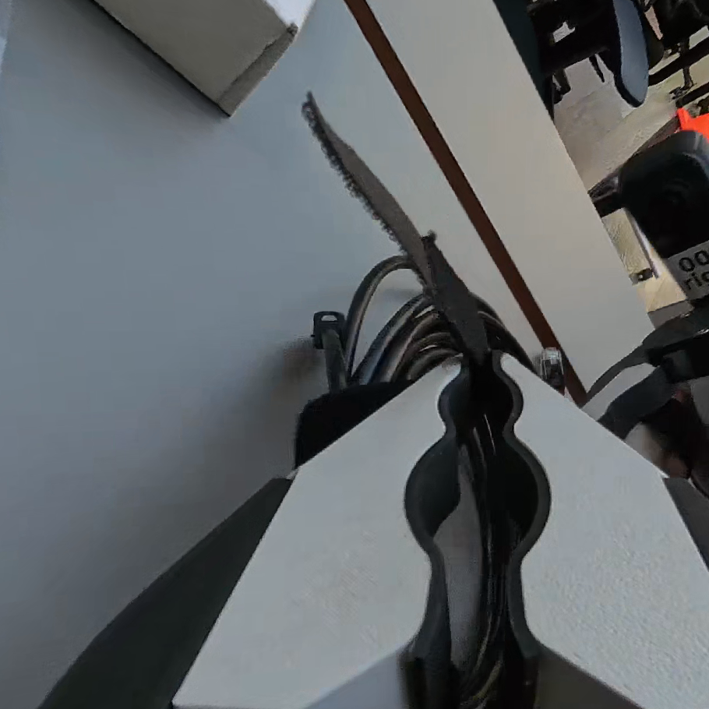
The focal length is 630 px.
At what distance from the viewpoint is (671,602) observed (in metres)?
0.066

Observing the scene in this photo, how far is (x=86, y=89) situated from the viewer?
0.244 metres

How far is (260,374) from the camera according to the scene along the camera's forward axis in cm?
24.9

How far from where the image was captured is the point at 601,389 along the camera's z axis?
10.87 inches

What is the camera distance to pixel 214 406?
233mm

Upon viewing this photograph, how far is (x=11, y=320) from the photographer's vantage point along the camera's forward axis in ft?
0.670

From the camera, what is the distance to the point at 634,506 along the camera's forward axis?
8.1 centimetres

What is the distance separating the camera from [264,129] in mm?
291

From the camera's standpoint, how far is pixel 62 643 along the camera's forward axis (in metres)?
0.182
